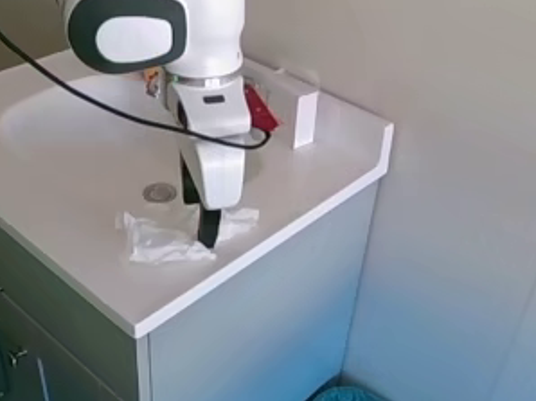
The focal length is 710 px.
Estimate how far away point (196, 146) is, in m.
0.694
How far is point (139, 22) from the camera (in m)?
0.638
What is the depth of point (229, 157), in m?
0.700
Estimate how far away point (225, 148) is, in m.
0.698
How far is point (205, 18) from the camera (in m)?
0.666
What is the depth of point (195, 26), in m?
0.669
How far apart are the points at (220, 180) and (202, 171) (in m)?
0.021
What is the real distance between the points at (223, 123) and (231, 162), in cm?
4.2
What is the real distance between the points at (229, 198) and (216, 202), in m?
0.013
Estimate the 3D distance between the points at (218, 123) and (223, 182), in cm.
6.2
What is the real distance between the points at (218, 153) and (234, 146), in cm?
1.8
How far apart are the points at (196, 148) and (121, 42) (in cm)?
12.5
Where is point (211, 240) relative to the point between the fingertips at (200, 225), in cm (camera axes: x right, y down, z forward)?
1.4, 1.5, -4.7
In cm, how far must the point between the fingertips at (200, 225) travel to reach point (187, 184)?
5.4
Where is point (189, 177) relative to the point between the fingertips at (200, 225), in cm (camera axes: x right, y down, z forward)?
-1.3, -5.9, 0.4
